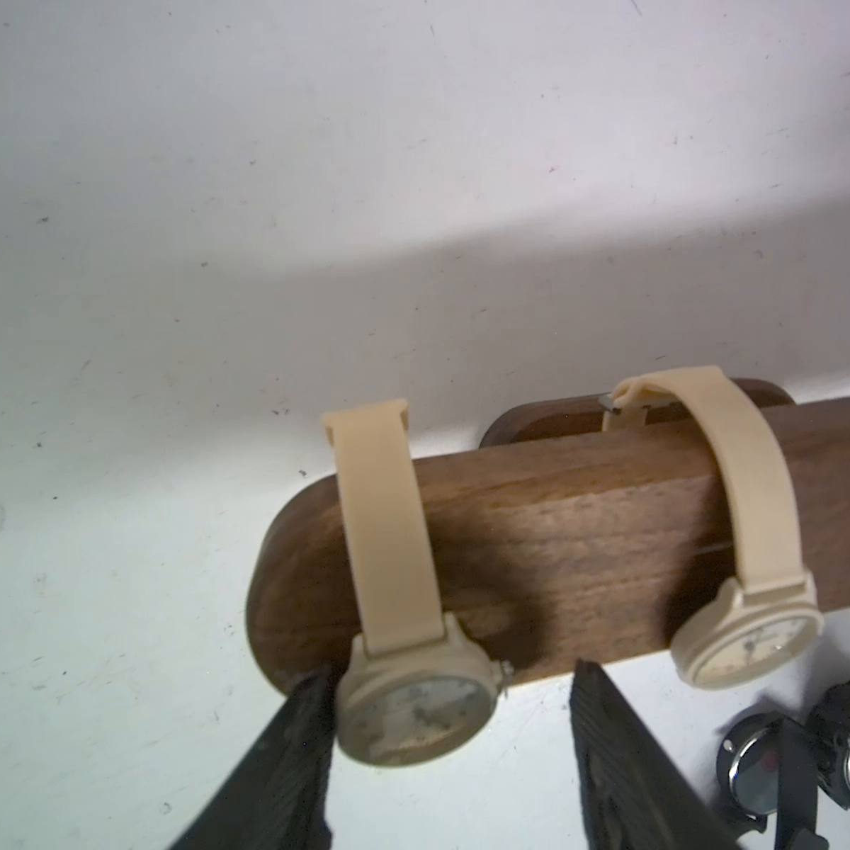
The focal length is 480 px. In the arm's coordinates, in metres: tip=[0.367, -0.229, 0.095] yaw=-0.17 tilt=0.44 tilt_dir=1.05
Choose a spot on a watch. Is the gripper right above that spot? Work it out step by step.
Watch: at (415, 710)
Going straight down, the gripper lands at: (459, 688)
Offset right in the picture ≈ -0.010 m
Offset up in the picture ≈ 0.002 m
Picture right, in the arm's axes = (cos(yaw), sin(yaw)) = (cos(-0.17), sin(-0.17)) = (0.986, -0.169)
Picture up, in the arm's axes = (-sin(yaw), cos(yaw)) = (0.169, 0.986)
Move = offset right × picture right + offset up × picture up = -0.010 × (0.986, -0.169) + 0.002 × (0.169, 0.986) = (-0.010, 0.004) m
Target = tip + move = (0.367, -0.229) + (-0.010, 0.004) = (0.357, -0.225) m
Distance to move = √((-0.010)² + 0.004²) = 0.011 m
Lined up (within 0.02 m)? 0.011 < 0.02, so yes
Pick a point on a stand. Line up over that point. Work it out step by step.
Stand: at (581, 544)
Going straight down, the gripper lands at: (459, 688)
Offset right in the picture ≈ 0.025 m
Offset up in the picture ≈ 0.027 m
Picture right, in the arm's axes = (cos(yaw), sin(yaw)) = (cos(-0.17), sin(-0.17)) = (0.986, -0.169)
Picture up, in the arm's axes = (-sin(yaw), cos(yaw)) = (0.169, 0.986)
Move = offset right × picture right + offset up × picture up = 0.025 × (0.986, -0.169) + 0.027 × (0.169, 0.986) = (0.029, 0.022) m
Target = tip + move = (0.367, -0.229) + (0.029, 0.022) = (0.396, -0.207) m
Distance to move = √(0.029² + 0.022²) = 0.036 m
Lined up before the move (within 0.02 m)? 0.036 ≥ 0.02, so no
